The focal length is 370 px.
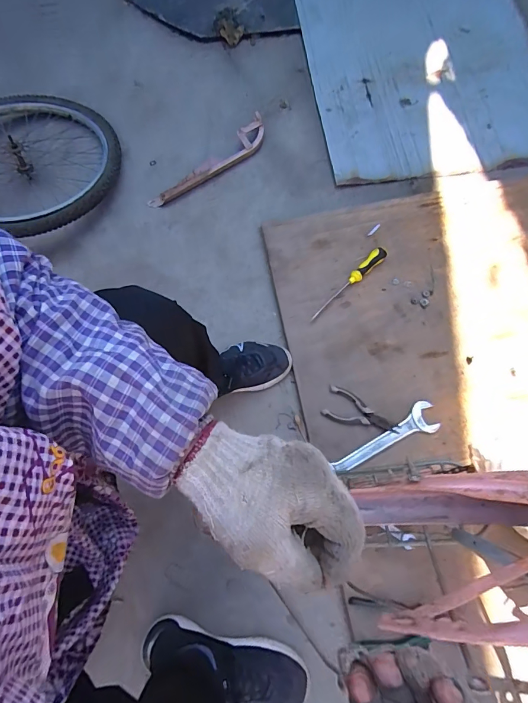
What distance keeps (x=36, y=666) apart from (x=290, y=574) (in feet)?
0.557

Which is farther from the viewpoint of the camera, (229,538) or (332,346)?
(332,346)

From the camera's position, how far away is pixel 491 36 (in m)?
1.103

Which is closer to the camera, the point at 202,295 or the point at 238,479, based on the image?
the point at 238,479

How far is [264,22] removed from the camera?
1.065 m

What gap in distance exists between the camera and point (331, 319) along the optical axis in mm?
857

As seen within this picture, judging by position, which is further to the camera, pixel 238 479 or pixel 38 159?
pixel 38 159

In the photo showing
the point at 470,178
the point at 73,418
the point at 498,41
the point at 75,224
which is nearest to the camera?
the point at 73,418

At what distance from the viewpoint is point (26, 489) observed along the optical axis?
0.726 ft

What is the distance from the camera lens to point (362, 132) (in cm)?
100.8

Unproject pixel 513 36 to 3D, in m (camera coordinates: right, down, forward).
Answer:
(0.774, -0.989, 1.123)

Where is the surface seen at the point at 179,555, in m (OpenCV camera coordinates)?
(-0.167, 0.382, 0.757)

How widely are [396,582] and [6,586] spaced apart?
695 millimetres

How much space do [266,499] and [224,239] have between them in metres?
0.742

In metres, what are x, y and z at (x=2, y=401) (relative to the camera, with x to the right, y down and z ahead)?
(-0.182, 0.034, 0.251)

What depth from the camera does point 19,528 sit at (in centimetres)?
22.0

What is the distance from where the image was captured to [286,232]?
0.900 m

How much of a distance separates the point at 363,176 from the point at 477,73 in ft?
1.678

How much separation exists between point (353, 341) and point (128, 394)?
25.96 inches

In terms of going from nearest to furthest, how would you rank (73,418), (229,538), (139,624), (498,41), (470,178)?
(229,538)
(73,418)
(139,624)
(470,178)
(498,41)

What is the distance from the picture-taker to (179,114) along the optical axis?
100.9 centimetres

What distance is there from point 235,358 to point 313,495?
0.532m

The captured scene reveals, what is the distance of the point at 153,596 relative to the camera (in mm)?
744
